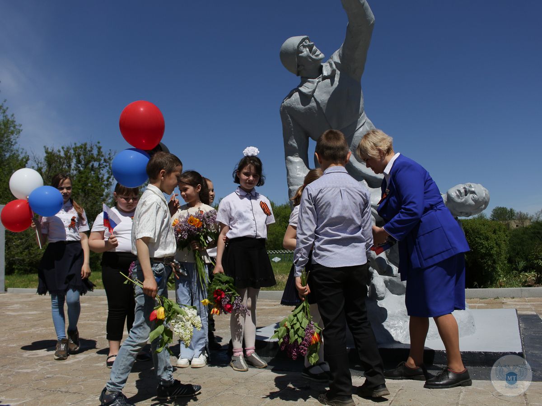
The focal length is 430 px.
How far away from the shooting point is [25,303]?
9.23m

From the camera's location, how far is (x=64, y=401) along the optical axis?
2.89 metres

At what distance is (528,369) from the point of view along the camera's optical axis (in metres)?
3.06

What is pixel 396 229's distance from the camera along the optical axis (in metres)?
2.85

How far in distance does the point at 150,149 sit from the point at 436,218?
2354mm

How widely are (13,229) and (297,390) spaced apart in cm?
368

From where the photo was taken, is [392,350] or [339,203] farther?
[392,350]

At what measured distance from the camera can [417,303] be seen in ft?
9.52

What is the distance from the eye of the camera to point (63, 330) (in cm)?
435

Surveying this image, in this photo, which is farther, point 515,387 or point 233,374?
point 233,374

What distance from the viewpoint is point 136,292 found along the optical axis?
9.29ft

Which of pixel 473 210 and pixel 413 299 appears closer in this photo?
pixel 413 299

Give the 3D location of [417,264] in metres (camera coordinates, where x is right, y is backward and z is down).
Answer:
(0.97, -2.88, 0.41)

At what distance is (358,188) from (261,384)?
157 cm

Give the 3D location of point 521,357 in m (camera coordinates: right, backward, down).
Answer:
(1.83, -3.17, 1.13)

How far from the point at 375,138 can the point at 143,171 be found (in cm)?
178

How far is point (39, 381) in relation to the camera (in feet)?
11.3

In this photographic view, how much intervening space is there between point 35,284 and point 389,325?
1334cm

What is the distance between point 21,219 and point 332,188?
369cm

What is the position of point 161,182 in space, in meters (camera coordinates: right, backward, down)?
(-0.75, -2.99, -0.14)

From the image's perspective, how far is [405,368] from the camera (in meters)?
3.07
